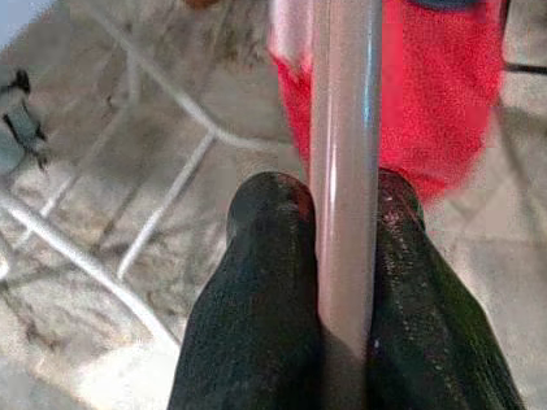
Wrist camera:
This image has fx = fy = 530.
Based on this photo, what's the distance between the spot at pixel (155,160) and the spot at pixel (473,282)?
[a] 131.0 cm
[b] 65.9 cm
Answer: [b]
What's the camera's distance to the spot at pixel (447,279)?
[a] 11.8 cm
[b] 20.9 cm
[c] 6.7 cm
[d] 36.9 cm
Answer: [c]
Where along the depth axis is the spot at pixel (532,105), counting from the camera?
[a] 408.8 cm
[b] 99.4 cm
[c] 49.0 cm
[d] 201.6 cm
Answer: [b]
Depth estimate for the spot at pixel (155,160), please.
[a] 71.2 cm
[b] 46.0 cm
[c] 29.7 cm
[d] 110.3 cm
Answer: [d]
